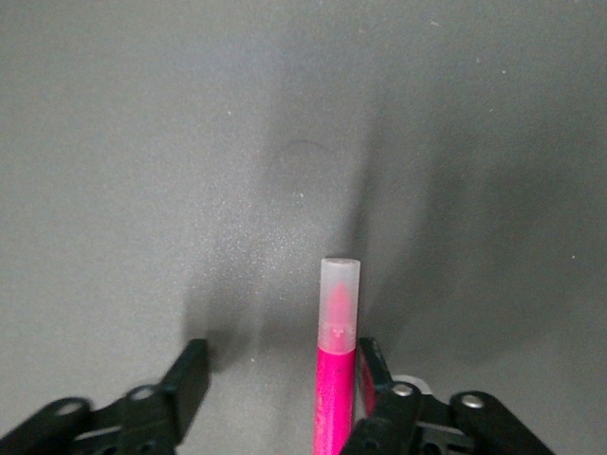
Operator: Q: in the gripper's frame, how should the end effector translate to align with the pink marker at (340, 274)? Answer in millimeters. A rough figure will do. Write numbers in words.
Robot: Right by twenty-three millimetres, up by forty-eight millimetres
